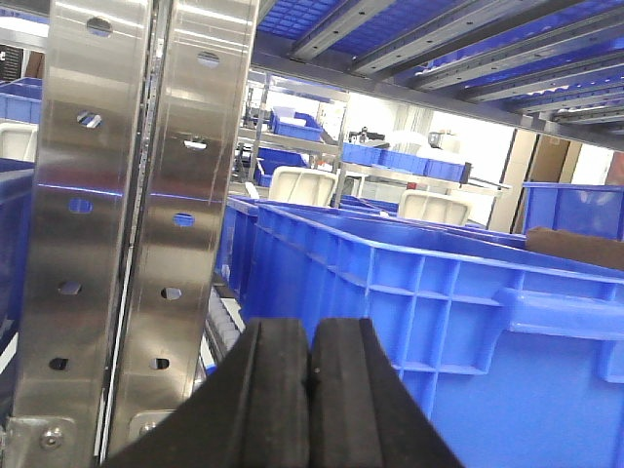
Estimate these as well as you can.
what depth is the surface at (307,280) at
41.9 centimeters

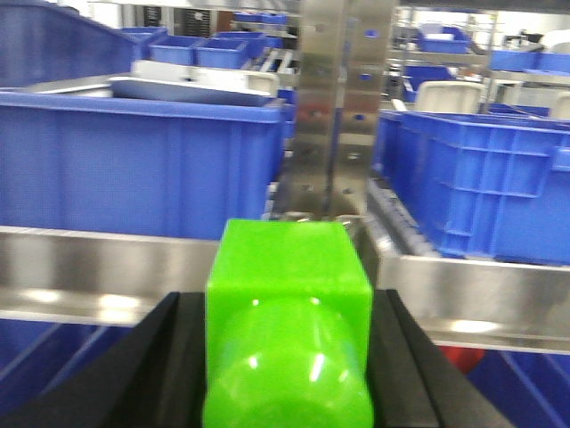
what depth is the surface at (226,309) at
9.0 centimeters

